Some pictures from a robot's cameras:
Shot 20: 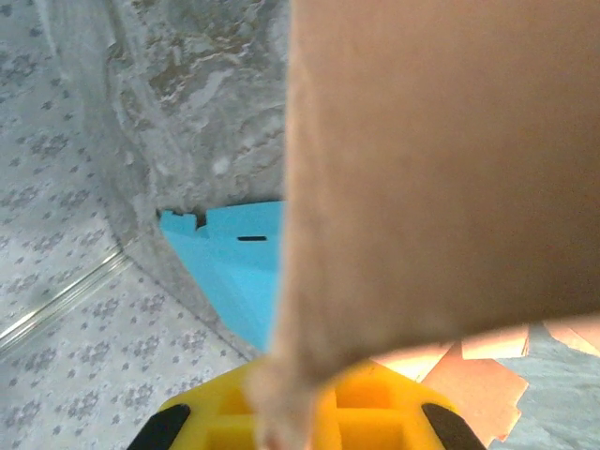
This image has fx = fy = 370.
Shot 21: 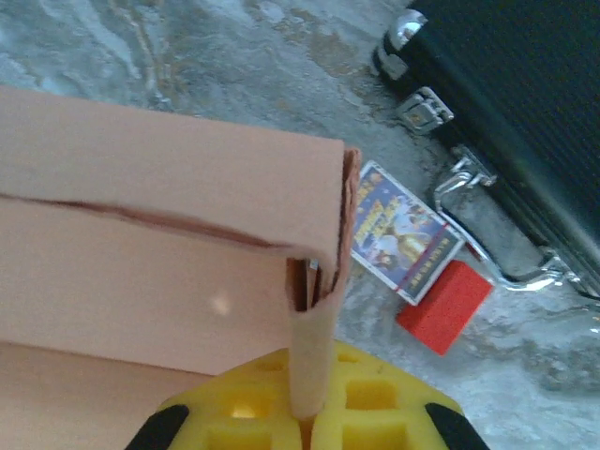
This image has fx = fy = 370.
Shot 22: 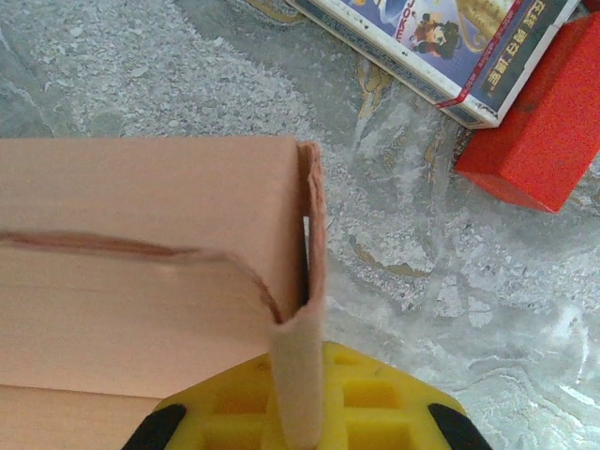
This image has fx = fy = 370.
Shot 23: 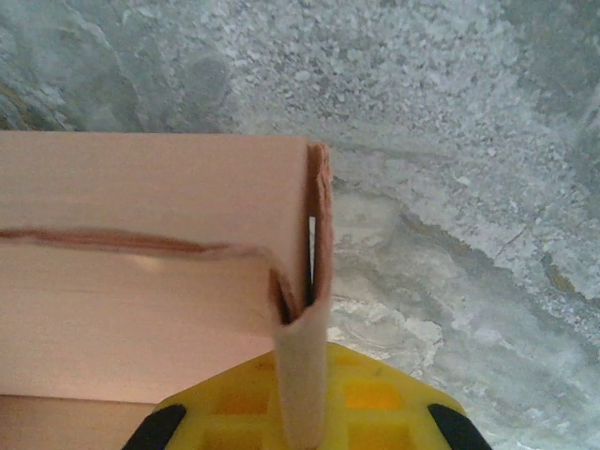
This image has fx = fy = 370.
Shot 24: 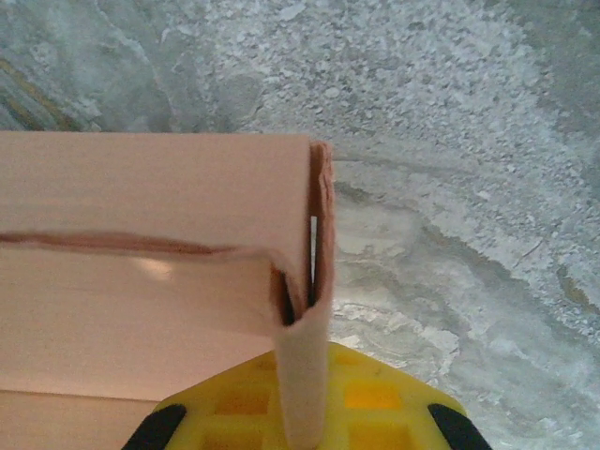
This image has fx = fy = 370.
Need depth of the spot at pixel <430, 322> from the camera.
about 0.112 meters
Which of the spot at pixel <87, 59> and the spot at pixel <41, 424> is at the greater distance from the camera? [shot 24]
the spot at pixel <41, 424>
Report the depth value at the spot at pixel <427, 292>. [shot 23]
about 0.106 meters
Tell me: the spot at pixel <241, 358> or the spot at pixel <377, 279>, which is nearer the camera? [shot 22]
the spot at pixel <241, 358>
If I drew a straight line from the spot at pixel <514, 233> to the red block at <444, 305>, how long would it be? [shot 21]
about 0.090 meters
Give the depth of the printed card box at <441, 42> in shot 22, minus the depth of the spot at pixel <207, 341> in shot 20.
-0.593 meters
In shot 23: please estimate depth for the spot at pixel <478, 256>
about 0.101 meters
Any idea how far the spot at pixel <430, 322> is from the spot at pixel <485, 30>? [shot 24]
about 0.080 meters
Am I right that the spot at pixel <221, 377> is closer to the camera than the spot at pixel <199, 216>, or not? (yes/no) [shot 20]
yes
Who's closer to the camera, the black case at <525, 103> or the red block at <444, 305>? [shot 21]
the black case
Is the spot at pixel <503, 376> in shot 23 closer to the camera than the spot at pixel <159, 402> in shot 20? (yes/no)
yes
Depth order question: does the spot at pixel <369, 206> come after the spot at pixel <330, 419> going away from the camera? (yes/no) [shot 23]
yes
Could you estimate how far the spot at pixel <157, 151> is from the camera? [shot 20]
about 0.392 meters
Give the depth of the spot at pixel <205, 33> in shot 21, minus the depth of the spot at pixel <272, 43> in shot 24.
0.162 meters
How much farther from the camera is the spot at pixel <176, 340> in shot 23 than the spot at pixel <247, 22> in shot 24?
0.021 meters
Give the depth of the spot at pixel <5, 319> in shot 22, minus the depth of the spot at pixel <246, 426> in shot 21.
0.049 meters
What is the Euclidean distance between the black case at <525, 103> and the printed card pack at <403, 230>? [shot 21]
about 0.103 meters
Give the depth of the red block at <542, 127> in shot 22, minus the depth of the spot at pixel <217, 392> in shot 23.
0.051 meters
